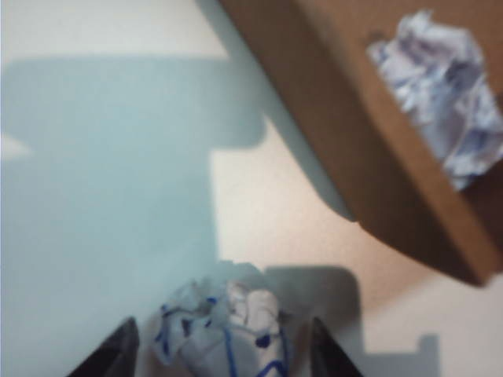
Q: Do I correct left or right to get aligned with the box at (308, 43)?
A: right
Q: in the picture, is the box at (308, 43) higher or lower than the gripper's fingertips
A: higher
